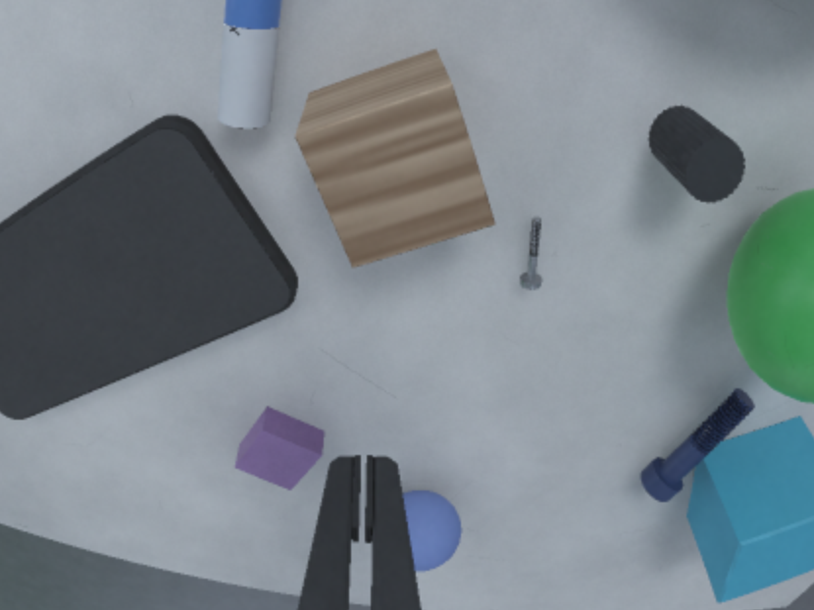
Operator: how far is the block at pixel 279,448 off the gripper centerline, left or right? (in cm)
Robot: left by 2.9 cm
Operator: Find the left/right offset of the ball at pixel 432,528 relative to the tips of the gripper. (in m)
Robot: right by 0.030 m
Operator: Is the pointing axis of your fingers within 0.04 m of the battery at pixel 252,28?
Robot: no
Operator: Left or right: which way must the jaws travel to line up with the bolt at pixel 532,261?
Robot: right
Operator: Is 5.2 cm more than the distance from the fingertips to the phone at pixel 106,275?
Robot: no
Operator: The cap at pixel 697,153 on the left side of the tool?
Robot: no
